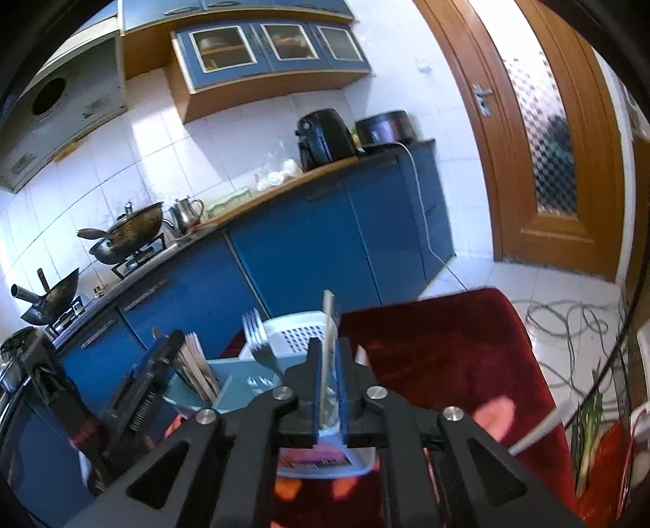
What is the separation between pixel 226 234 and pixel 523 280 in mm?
1436

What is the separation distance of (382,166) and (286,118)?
26.24 inches

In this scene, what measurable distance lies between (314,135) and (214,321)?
897mm

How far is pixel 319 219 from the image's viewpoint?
844 millimetres

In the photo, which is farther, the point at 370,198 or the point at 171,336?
the point at 370,198

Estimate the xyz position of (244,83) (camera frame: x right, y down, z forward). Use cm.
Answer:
(-34.9, -84.9, 77.2)

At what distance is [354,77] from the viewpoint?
1166mm

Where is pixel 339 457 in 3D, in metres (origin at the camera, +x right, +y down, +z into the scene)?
(0.013, 0.158, 0.184)

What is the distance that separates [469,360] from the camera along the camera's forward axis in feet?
0.900

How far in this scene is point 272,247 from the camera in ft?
2.473

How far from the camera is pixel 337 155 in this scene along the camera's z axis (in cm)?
103.8

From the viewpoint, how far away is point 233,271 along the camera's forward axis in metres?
0.690

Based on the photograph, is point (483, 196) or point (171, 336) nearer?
point (171, 336)

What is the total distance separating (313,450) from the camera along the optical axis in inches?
7.00

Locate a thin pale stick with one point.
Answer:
[329, 324]

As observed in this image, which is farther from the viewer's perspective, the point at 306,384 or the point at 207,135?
the point at 207,135

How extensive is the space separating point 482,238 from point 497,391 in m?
1.396

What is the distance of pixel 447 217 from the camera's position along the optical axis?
1404 millimetres
